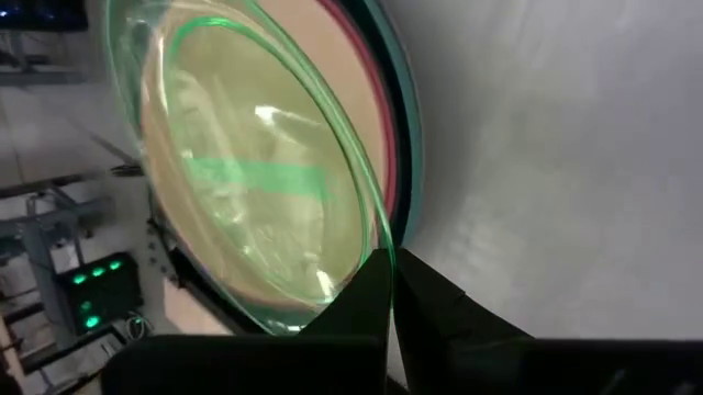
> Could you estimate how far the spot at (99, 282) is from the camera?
approximately 276.7 cm
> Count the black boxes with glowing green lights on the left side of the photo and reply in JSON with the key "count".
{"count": 1}
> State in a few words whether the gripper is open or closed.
Closed, or nearly so
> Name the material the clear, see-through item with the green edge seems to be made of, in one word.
Plastic
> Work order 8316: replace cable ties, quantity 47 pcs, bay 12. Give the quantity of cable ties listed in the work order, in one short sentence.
The work order lists 47 pcs of cable ties.
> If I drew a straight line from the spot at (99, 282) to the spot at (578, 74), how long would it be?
approximately 342.8 cm
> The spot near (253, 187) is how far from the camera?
approximately 22.8 cm
